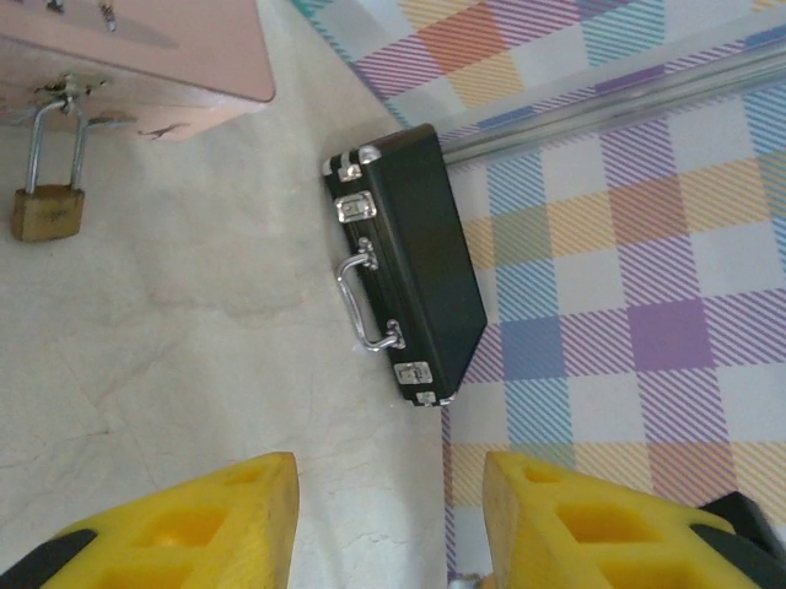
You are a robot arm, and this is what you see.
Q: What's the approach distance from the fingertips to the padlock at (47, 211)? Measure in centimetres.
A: 16.3 cm
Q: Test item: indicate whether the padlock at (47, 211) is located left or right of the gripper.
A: left
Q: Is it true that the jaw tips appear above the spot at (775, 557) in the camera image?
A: yes
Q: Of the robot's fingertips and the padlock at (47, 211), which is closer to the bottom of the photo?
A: the robot's fingertips
